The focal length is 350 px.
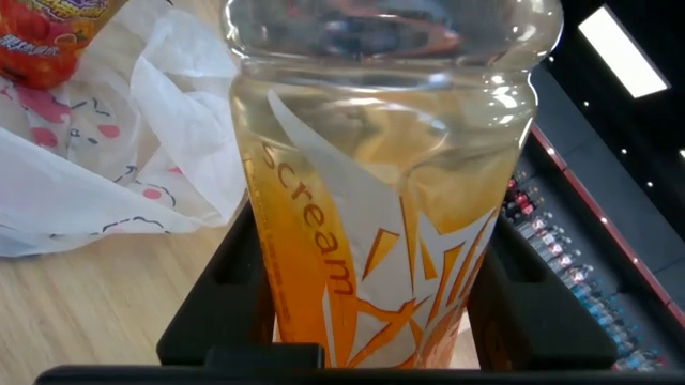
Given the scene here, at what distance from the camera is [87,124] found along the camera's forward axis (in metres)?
0.29

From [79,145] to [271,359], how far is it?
0.29m

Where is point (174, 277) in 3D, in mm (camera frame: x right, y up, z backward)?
(-127, -64, -268)

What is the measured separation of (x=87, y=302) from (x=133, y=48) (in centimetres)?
24.9

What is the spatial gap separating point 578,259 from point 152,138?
2.12 metres

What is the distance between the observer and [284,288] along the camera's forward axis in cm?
7.9

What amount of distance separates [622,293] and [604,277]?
112mm

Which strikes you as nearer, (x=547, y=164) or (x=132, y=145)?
(x=132, y=145)

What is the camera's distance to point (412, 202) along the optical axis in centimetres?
6.4

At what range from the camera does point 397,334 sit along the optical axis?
8.1 centimetres

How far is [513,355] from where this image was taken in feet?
0.23

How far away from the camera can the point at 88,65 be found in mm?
309

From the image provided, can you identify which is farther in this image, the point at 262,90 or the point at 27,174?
the point at 27,174

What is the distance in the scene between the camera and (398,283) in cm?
7.3

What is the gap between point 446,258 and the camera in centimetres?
7.3

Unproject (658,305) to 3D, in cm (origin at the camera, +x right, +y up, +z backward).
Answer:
(157.6, -55.3, -173.4)

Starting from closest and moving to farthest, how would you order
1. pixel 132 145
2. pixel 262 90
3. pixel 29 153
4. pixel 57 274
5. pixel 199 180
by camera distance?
pixel 262 90 → pixel 29 153 → pixel 57 274 → pixel 199 180 → pixel 132 145

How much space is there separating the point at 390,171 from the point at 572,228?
2.15 m

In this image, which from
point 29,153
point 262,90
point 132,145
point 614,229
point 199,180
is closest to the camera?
point 262,90

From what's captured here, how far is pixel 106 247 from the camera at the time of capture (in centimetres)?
23.5

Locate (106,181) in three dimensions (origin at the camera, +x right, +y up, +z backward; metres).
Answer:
(-0.130, 0.007, -0.194)

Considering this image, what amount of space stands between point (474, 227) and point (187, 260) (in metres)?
0.27
